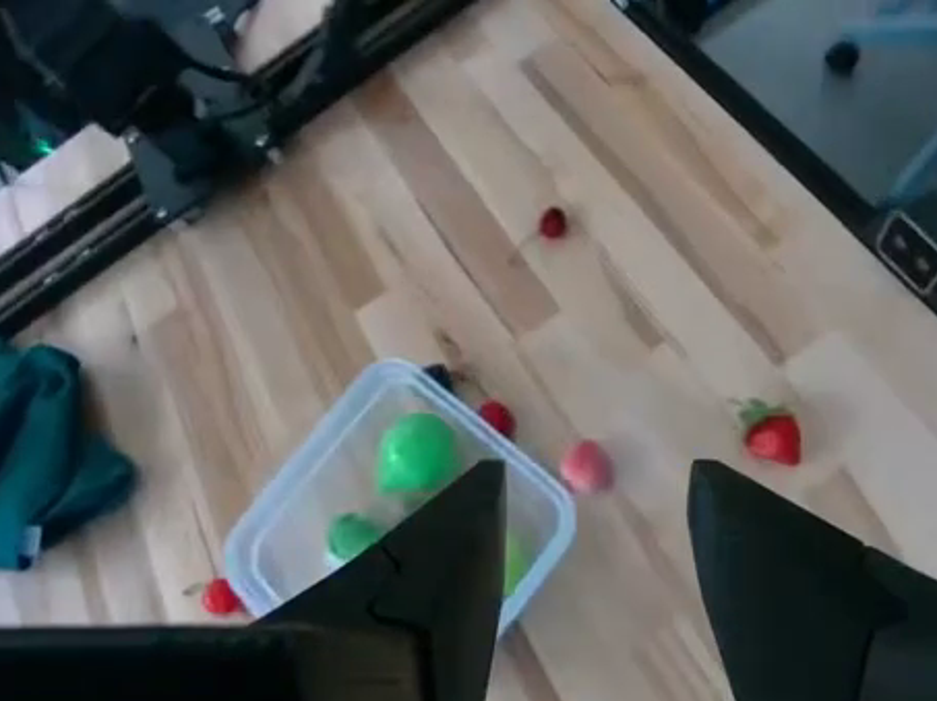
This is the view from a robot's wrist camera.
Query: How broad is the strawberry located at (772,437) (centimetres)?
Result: approx. 3 centimetres
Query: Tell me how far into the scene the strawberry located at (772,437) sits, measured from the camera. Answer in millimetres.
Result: approx. 388 millimetres
